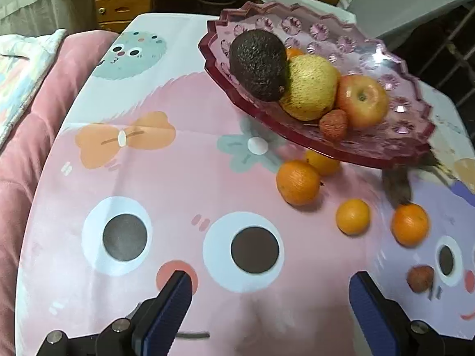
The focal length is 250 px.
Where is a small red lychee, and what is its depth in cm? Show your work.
Pixel: (333, 124)
Edge pixels: (327, 113), (343, 139)
Size in pixels = √((343 − 327)² + (139 − 113)²) = 31 px
Actual size ≈ 3.0 cm
Depth = focal length × actual size / size in pixels = 250 × 3.0 / 31 = 24.2 cm
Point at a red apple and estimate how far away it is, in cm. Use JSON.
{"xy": [363, 100], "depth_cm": 23.6}
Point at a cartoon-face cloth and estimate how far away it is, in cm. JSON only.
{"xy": [228, 342], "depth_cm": 18.1}
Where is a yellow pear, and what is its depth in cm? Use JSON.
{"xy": [312, 87], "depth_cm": 21.7}
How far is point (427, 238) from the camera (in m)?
0.266
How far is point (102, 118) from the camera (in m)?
0.219
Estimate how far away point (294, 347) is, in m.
0.191
